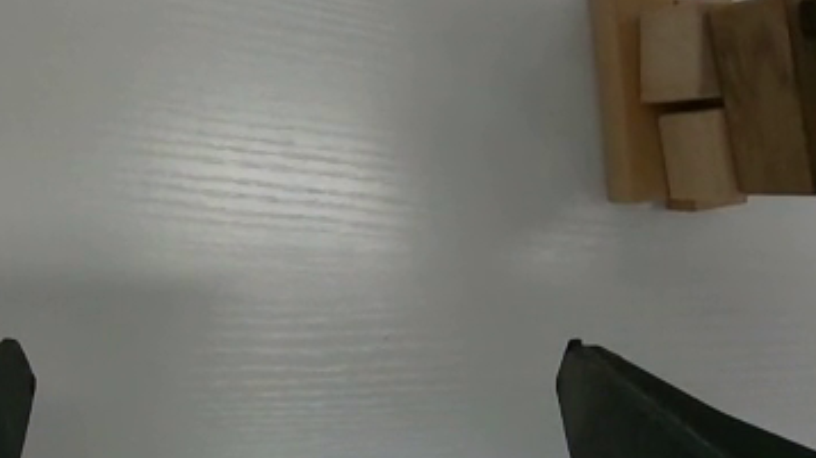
whats the distance gripper tips -> the light tan wood block located at column 627, row 124
[A] 168.9 cm [B] 82.8 cm [C] 40.6 cm [D] 19.9 cm
D
